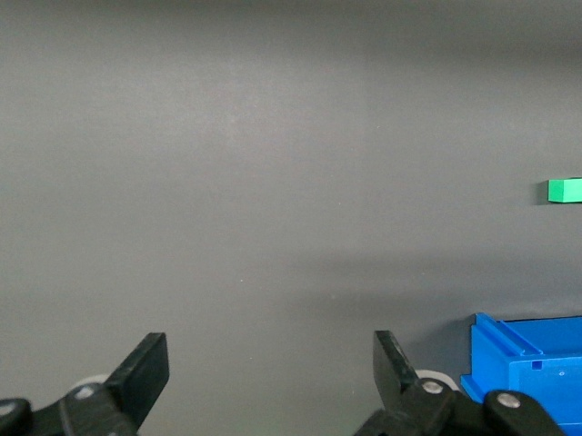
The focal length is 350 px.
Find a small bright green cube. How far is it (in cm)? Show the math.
Location: (562, 190)
Edge pixels: (565, 179), (565, 202)
Size in the image = 202 - 179 = 23 px
Real size ~ 3.5 cm
Depth = focal length * real size / size in the image = 350 * 3.5 / 23 = 53.3 cm
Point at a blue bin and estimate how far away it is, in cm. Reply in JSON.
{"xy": [532, 358], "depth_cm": 46.1}
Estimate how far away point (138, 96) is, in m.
0.561
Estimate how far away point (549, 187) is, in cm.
56.6
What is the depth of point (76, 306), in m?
0.615
